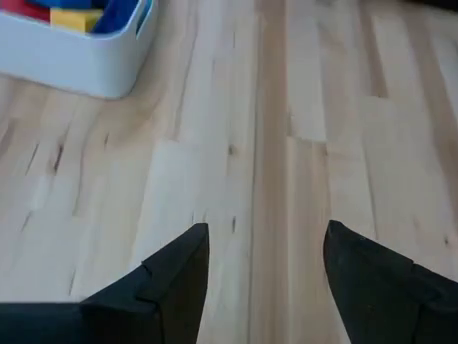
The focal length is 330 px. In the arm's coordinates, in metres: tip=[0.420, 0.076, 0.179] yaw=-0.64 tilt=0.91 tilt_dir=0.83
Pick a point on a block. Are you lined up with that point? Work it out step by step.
Block: at (79, 20)
Where the gripper would land if it went straight down: (221, 321)
Error right in the picture ≈ -0.132 m
Error up in the picture ≈ 0.216 m
Picture right, in the arm's axes = (cos(yaw), sin(yaw)) = (cos(-0.64), sin(-0.64)) = (0.802, -0.597)
Picture up, in the arm's axes = (-sin(yaw), cos(yaw)) = (0.597, 0.802)
Move = error right × picture right + error up × picture up = -0.132 × (0.802, -0.597) + 0.216 × (0.597, 0.802) = (0.023, 0.252) m
Target = tip + move = (0.420, 0.076) + (0.023, 0.252) = (0.443, 0.328) m
Distance to move = √(0.023² + 0.252²) = 0.253 m
Lined up (within 0.02 m)? 0.253 ≥ 0.02, so no
